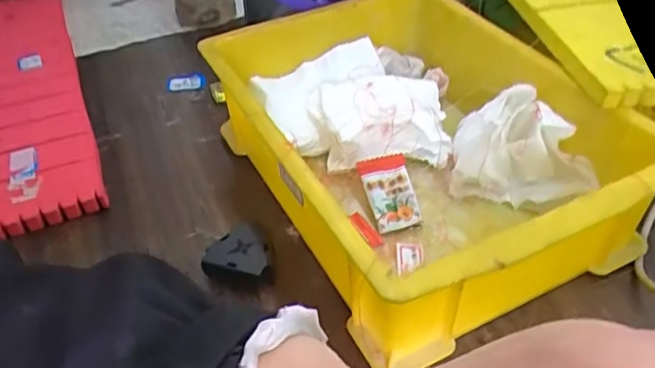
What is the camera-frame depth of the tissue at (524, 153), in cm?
35.8
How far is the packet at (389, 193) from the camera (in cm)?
35.7
